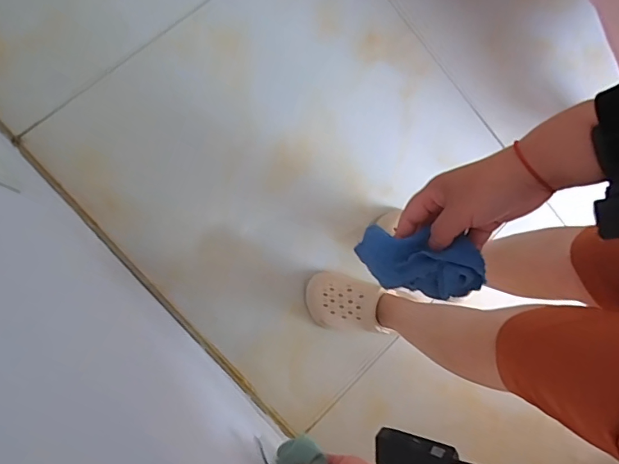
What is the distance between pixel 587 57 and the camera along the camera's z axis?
110.3 cm

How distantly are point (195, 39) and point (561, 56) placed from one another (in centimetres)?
87.7

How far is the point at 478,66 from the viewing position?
114.1 cm

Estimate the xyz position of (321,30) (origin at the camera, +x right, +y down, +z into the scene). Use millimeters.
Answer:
(25, -438, 980)

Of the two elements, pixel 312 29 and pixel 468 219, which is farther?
pixel 312 29

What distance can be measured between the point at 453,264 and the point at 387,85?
2.384 feet

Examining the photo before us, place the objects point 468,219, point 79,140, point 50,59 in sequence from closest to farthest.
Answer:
point 468,219
point 79,140
point 50,59

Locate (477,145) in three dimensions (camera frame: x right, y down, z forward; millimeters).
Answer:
(388, -201, 1041)

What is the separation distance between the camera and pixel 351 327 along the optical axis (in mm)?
916

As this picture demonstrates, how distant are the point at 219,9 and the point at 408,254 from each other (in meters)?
0.75

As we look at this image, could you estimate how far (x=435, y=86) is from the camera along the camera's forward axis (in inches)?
40.59

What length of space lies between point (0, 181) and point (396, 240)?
46.1cm

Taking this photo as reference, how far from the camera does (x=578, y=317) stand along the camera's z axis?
0.51 m

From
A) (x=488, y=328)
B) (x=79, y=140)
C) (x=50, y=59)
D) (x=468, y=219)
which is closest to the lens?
(x=468, y=219)

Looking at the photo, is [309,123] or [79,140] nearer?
[79,140]

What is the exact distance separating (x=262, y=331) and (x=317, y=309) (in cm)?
12.9

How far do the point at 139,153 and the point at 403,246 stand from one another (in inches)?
26.65

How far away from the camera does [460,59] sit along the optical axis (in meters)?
1.14

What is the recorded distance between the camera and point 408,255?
0.41m

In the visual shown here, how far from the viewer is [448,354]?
27.23 inches

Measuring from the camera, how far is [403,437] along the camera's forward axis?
41.9 centimetres

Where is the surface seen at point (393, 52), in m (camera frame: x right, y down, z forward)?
(0.189, -0.404, 1.013)

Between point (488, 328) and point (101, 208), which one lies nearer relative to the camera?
point (488, 328)
